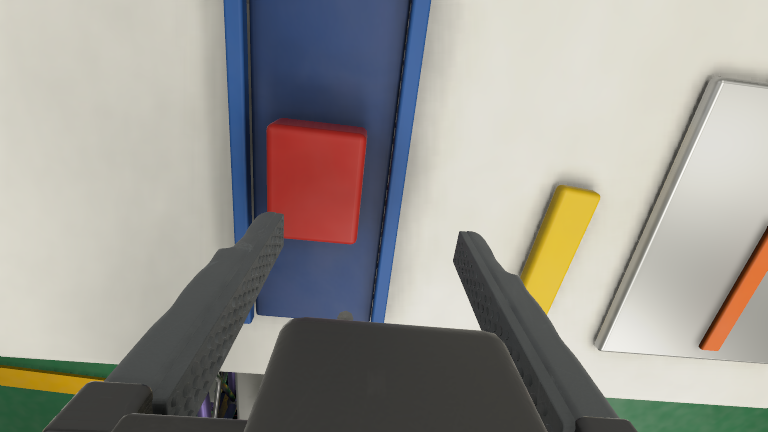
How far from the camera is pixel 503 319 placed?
4.33 inches

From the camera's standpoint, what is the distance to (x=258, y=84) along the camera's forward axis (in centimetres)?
21.4

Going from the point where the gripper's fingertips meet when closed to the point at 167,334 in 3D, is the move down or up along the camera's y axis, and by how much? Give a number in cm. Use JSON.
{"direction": "down", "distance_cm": 1.8}

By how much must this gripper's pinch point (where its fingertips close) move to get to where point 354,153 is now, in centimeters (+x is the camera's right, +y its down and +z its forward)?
(-1.1, -4.6, 3.3)

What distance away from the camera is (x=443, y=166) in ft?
0.808

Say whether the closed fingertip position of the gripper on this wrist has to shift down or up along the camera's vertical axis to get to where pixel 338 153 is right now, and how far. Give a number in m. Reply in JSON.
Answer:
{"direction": "up", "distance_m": 0.046}

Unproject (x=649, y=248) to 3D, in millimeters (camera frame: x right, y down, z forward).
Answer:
(197, 24, 264)

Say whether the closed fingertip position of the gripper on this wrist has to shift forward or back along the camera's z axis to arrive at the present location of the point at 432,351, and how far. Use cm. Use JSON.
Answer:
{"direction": "back", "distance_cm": 12.3}

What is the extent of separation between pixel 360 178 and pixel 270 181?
52 mm

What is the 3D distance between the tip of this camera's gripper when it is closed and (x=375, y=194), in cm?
7.8

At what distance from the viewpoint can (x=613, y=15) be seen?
0.699 ft

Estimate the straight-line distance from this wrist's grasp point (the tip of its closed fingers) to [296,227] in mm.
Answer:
68

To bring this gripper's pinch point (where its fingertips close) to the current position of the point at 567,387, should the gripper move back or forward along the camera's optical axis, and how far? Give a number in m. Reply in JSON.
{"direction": "back", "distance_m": 0.084}

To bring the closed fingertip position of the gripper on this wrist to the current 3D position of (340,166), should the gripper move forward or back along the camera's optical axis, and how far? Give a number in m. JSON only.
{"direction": "forward", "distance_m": 0.035}

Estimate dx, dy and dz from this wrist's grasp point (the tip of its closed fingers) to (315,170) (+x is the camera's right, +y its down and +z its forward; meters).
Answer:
(-0.033, -0.036, 0.036)

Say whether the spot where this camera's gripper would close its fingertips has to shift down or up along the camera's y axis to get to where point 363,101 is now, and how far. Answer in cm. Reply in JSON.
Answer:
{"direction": "up", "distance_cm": 8.1}

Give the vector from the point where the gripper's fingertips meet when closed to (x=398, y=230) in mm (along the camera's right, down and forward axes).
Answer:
(17, 0, 96)

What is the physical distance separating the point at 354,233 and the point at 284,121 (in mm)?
78

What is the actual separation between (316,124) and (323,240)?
2.76 inches

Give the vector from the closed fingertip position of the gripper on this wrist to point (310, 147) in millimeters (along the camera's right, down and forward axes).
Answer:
(-35, -49, 31)
